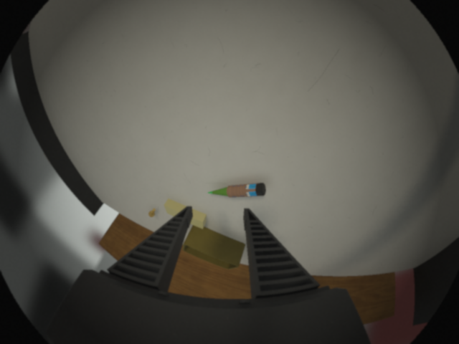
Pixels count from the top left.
(1) Is the point at column 302, row 94 within a radius of 0.083 meters around the gripper fingertips?
Solution: no
(2) To reach the bin located at column 214, row 247, how far do I go left or right, up or down, forward or back?
Solution: left by 0.026 meters; down by 0.191 meters; forward by 0.132 meters
(3) Distance between end-effector fingertips and the block located at column 177, row 206?
Solution: around 0.195 meters
(4) Which side of the fingers is the marker located at column 242, row 190 on, and how far over?
Solution: right by 0.025 meters
(5) How far ahead of your fingertips is the point at column 243, row 196, counting only the way the gripper faces?
Solution: around 0.061 meters
(6) Where is the point at column 168, row 108 left-right relative to the gripper fingers, and how far?
Solution: left by 0.060 meters
(7) left shift needed to align gripper with the point at column 243, row 196?
Solution: no
(8) What is the remaining forward travel for the fingers to reach the marker located at column 242, row 190?
Solution: around 0.061 meters
